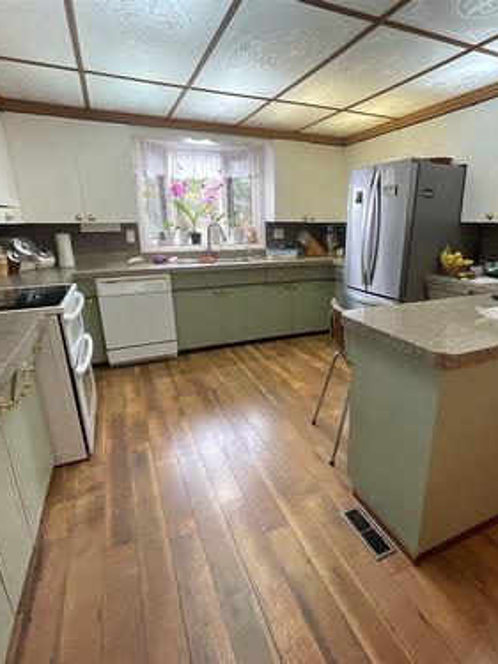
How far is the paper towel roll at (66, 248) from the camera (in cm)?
322.2
